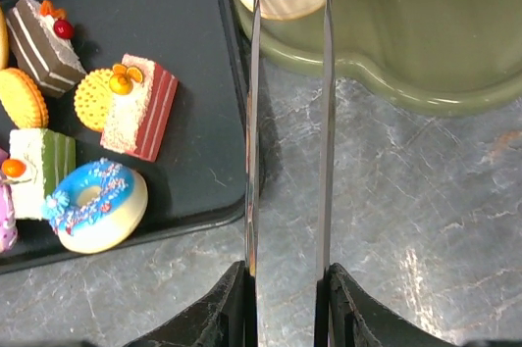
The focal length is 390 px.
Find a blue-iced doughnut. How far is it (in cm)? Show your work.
Pixel: (96, 206)
Edges: (57, 234), (141, 176)
Span in the image = √((141 − 57)² + (234 − 176)²) = 102 px
Physical span ≈ 6.6 cm
Distance from the camera = focal length × physical span / span in the image = 390 × 6.6 / 102 = 25.2 cm
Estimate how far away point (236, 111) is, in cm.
28.4
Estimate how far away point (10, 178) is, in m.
0.269
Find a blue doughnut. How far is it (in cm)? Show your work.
Pixel: (114, 177)
Edges: (49, 221), (128, 168)
Span in the image = √((128 − 49)² + (221 − 168)²) = 95 px
Physical span ≈ 6.1 cm
Distance from the camera = focal length × physical span / span in the image = 390 × 6.1 / 95 = 25.0 cm
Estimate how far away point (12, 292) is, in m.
0.315
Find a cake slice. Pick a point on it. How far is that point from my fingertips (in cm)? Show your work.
Where the fingertips would meet: pixel (287, 273), depth ≈ 14.9 cm
Cake slice: pixel (135, 123), depth ≈ 26.1 cm
Ahead = object depth − fingertip depth = 26.1 − 14.9 = 11.2 cm
Right of the fingertips ≈ -10.5 cm
Down from the fingertips ≈ -8.9 cm
Distance = √(ahead² + right² + down²) = √(11.2² + (-10.5)² + (-8.9)²) = 17.7 cm
